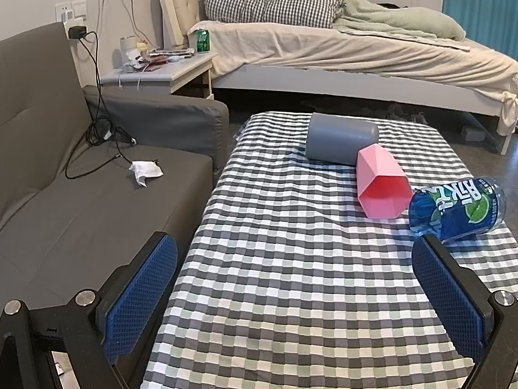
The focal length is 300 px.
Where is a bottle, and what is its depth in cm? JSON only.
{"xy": [463, 208], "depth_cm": 27.0}
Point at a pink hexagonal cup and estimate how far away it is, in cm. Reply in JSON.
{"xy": [382, 184], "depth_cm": 32.6}
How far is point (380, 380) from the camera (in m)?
0.171
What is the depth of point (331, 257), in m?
0.290
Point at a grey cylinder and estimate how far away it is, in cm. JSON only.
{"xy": [334, 138], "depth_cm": 42.1}
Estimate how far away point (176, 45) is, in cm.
149.3
